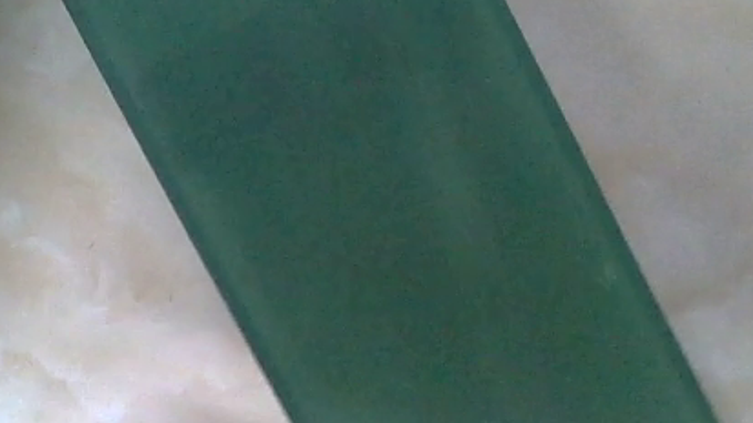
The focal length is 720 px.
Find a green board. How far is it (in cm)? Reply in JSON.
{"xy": [290, 11], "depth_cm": 12.4}
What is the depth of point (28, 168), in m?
0.152
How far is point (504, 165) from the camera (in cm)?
12.4
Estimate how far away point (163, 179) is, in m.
0.129
